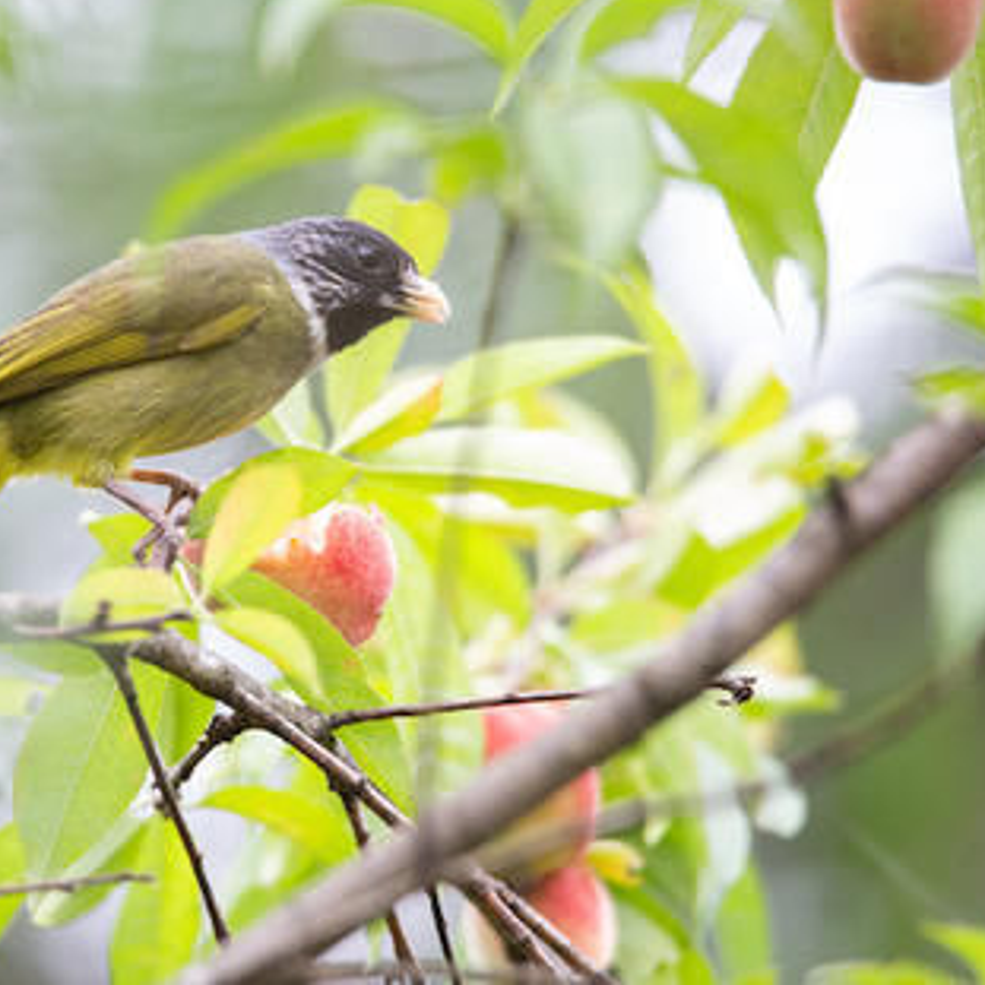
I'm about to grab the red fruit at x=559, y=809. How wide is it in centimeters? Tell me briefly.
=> Looks like 5.0 cm.
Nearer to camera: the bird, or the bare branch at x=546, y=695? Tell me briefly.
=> The bare branch is closest.
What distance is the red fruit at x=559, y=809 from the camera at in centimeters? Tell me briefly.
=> Looks like 72.9 cm.
